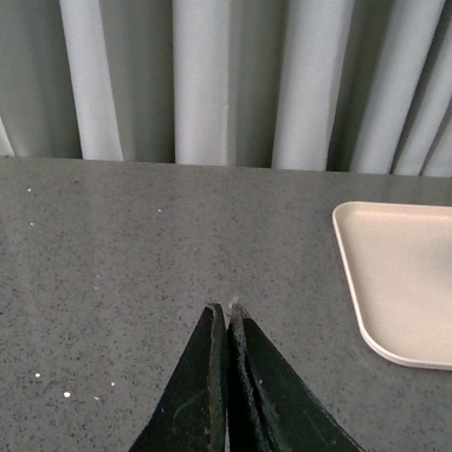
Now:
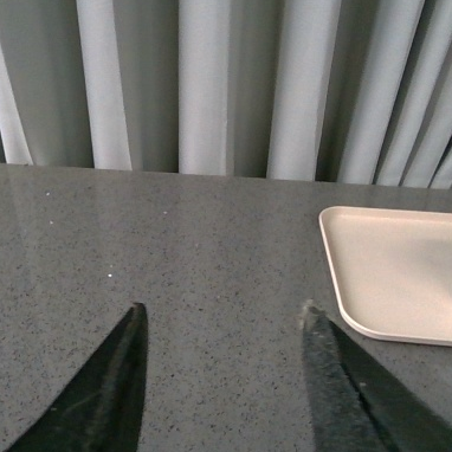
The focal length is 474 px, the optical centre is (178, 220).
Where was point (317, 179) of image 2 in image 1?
[328, 168]
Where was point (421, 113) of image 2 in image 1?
[448, 95]
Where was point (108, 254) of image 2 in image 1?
[94, 262]
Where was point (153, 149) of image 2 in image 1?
[146, 137]
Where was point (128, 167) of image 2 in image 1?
[119, 157]
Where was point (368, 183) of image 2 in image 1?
[385, 173]
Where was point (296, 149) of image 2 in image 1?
[305, 136]
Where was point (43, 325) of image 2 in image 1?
[17, 352]
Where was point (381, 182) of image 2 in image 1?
[400, 172]
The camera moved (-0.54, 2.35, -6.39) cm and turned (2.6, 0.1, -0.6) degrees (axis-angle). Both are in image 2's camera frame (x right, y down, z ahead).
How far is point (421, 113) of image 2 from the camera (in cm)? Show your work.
Match in image 1: (448, 95)
Lens distortion: small
Without the rotation = (448, 95) rotated by (-2.6, -0.1, 0.6) degrees = (445, 121)
Shift in x = 445 - 421 = 24 px
Pixels from centre = 445 - 178 = 267 px
Depth = (focal length × move right - pixels from centre × move ahead) / shift = (474 × (-0.54) - 267 × (-6.39)) / 24 = (-255.96 - (-1706.13)) / 24 = 1450.17 / 24 = 60.4 cm
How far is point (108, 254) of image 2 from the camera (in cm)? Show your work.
Match in image 1: (94, 262)
Lens distortion: small
Without the rotation = (94, 262) rotated by (-2.6, -0.1, 0.6) degrees = (92, 283)
Shift in y = 283 - 254 = 29 px
Pixels from centre = 283 - 220 = 63 px
Depth = (focal length × move down - pixels from centre × move ahead) / shift = (474 × 2.35 - 63 × (-6.39)) / 29 = (1113.9 - (-402.57)) / 29 = 1516.47 / 29 = 52.3 cm
